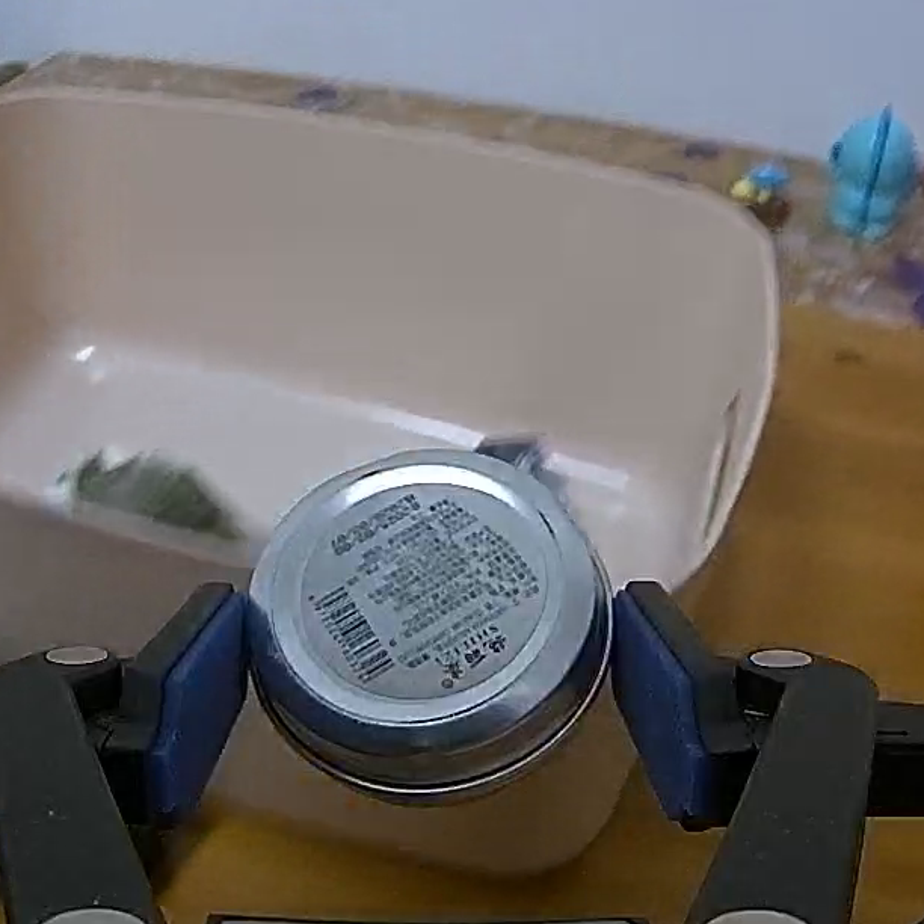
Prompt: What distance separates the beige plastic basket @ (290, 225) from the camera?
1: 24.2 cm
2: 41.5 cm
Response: 2

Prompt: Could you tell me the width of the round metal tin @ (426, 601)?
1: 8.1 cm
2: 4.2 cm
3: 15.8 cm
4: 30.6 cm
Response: 2

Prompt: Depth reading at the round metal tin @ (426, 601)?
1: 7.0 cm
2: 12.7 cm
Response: 2

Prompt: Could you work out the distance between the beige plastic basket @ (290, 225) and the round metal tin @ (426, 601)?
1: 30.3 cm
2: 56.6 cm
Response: 1

